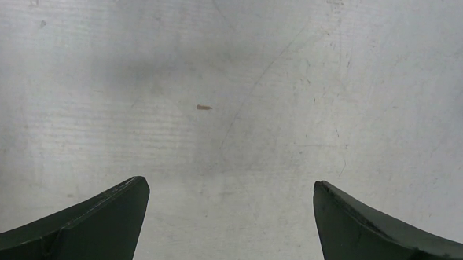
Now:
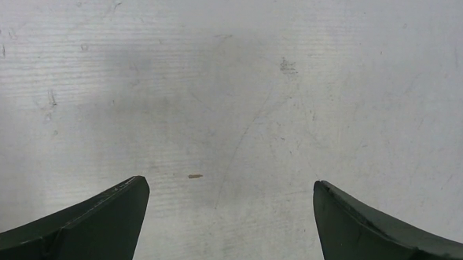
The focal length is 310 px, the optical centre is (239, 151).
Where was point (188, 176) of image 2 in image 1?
[196, 106]
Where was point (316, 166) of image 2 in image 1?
[338, 121]
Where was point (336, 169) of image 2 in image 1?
[358, 127]
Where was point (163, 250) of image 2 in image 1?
[156, 184]
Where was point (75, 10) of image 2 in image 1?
out of view
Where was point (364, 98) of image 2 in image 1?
[409, 52]
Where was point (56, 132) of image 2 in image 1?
[43, 22]
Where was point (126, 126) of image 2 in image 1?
[131, 32]
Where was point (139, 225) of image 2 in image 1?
on the gripper
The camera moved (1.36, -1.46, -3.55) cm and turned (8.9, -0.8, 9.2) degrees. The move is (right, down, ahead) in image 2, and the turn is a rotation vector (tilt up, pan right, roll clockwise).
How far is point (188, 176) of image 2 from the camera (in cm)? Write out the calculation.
Match in image 1: (196, 106)
Lens distortion: small
With the camera's turn undone = (196, 106) rotated by (-8.9, 0.8, -9.2) degrees = (198, 161)
Parallax in y = 161 - 176 = -15 px
Pixels from centre = 161 - 151 = 10 px
Depth = (focal length * move down - pixels from centre * move ahead) / parallax = (310 * (-1.46) - 10 * (-3.55)) / (-15) = (-452.6 - (-35.5)) / (-15) = -417.1 / (-15) = 27.8 cm
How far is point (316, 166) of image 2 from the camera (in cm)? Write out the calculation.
Match in image 1: (338, 121)
Lens distortion: small
With the camera's turn undone = (338, 121) rotated by (-8.9, 0.8, -9.2) degrees = (340, 153)
Parallax in x = 340 - 316 = 24 px
Pixels from centre = 340 - 239 = 101 px
Depth = (focal length * move right - pixels from centre * move ahead) / parallax = (310 * 1.36 - 101 * (-3.55)) / 24 = (421.6 - (-358.55)) / 24 = 780.15 / 24 = 32.5 cm
